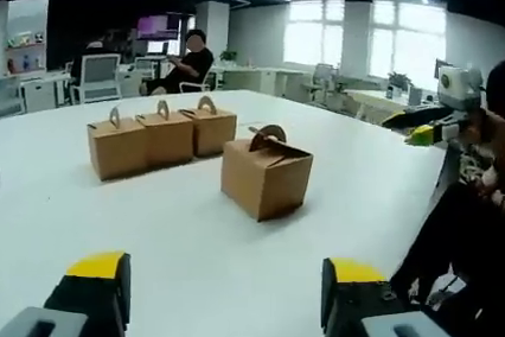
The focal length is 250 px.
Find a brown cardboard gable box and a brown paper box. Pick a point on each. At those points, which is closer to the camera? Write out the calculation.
Brown cardboard gable box: pixel (266, 172), depth: about 30.3 cm
Brown paper box: pixel (213, 124), depth: about 51.8 cm
Comparison: 30.3 < 51.8
Closer to the camera: brown cardboard gable box
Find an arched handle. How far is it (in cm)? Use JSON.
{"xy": [268, 131], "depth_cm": 35.0}
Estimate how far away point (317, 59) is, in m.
4.905
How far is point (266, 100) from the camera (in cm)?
120.3
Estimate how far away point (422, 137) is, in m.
0.261
